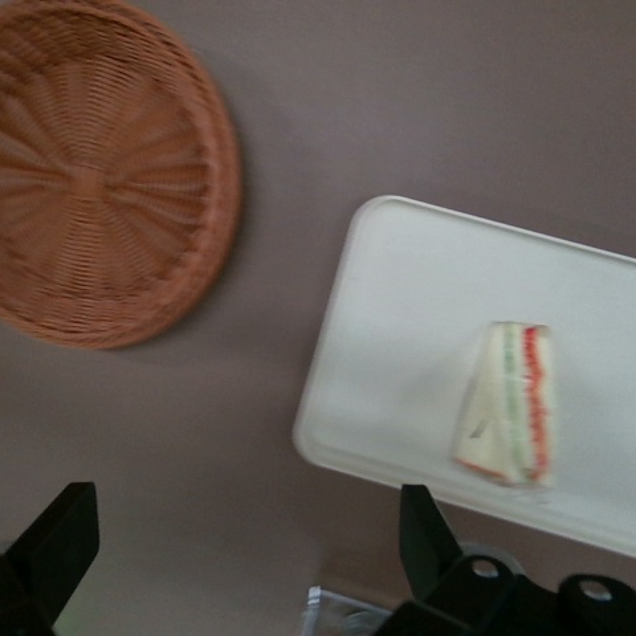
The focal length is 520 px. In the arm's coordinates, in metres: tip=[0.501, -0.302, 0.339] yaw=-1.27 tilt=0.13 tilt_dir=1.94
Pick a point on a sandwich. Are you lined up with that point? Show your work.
Sandwich: pixel (505, 420)
Spot straight below the gripper: (322, 319)
Error right in the image ≈ 0.172 m
Error up in the image ≈ -0.095 m
Image right, in the arm's axes = (cos(yaw), sin(yaw)) = (cos(-1.27), sin(-1.27)) = (0.296, -0.955)
Image up, in the arm's axes = (-sin(yaw), cos(yaw)) = (0.955, 0.296)
Move = error right × image right + error up × image up = 0.172 × (0.296, -0.955) + (-0.095) × (0.955, 0.296) = (-0.040, -0.192) m
Target = tip + move = (0.501, -0.302) + (-0.040, -0.192) = (0.461, -0.494) m
Length of the move = √((-0.040)² + (-0.192)²) = 0.196 m
Lined up (within 0.02 m)? 0.196 ≥ 0.02, so no
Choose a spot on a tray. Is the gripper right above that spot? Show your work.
Tray: pixel (420, 318)
Spot straight below the gripper: (322, 319)
Error right in the image ≈ 0.091 m
Error up in the image ≈ 0.002 m
Image right, in the arm's axes = (cos(yaw), sin(yaw)) = (cos(-1.27), sin(-1.27)) = (0.296, -0.955)
Image up, in the arm's axes = (-sin(yaw), cos(yaw)) = (0.955, 0.296)
Move = error right × image right + error up × image up = 0.091 × (0.296, -0.955) + 0.002 × (0.955, 0.296) = (0.029, -0.086) m
Target = tip + move = (0.501, -0.302) + (0.029, -0.086) = (0.530, -0.388) m
Length of the move = √(0.029² + (-0.086)²) = 0.091 m
Lined up (within 0.02 m)? 0.091 ≥ 0.02, so no
